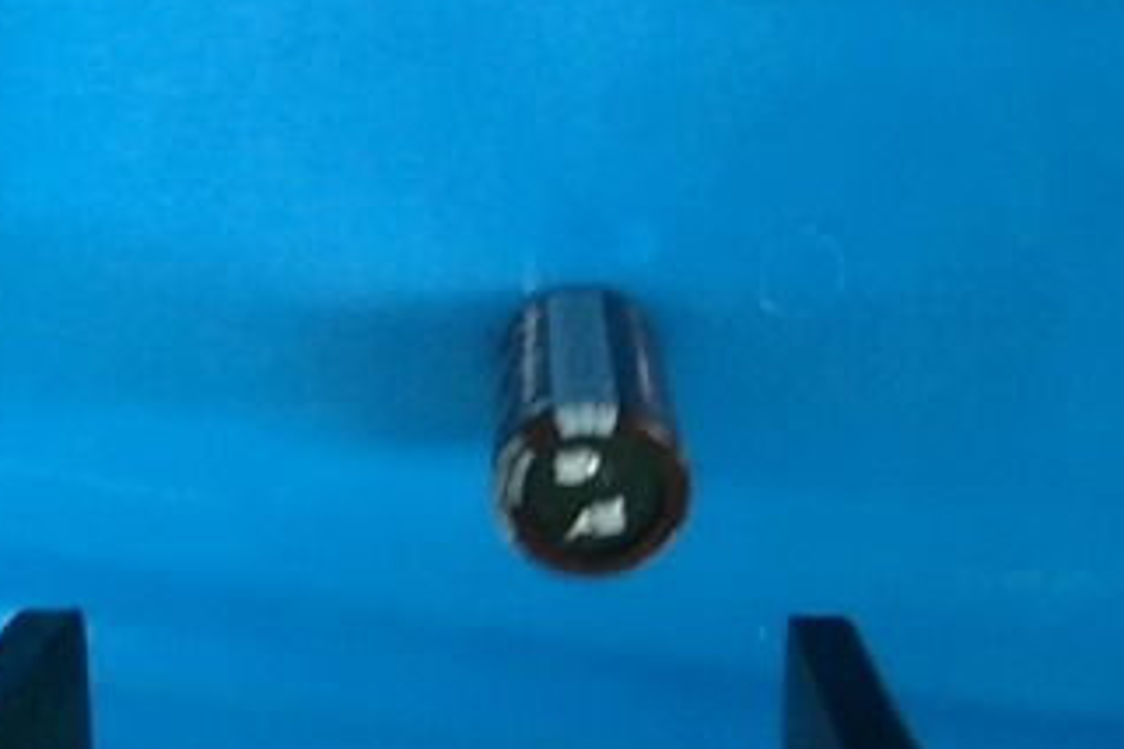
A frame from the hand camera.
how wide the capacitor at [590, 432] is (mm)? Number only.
27
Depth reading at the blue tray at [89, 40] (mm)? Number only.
227
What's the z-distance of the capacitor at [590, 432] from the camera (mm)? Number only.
199
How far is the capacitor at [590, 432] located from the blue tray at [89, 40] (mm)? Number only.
106
